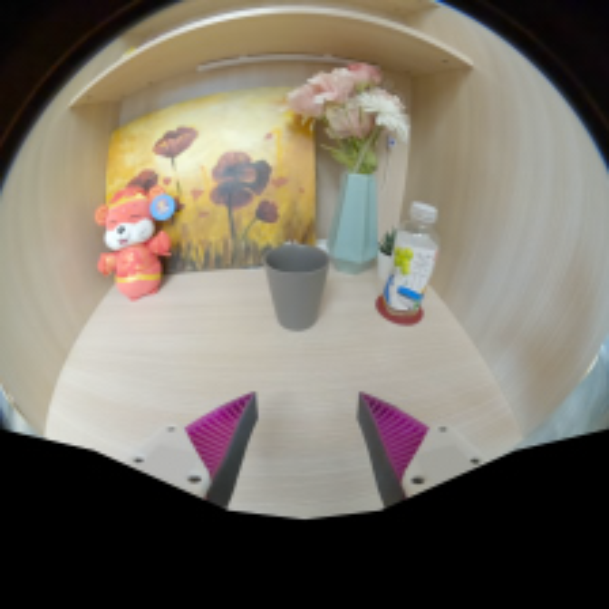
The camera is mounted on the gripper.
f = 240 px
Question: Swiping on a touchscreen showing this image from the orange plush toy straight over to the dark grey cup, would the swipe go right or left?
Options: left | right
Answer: right

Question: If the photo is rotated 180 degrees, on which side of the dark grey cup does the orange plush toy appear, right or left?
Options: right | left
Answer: right

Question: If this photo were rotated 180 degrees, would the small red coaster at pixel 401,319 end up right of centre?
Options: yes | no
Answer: no

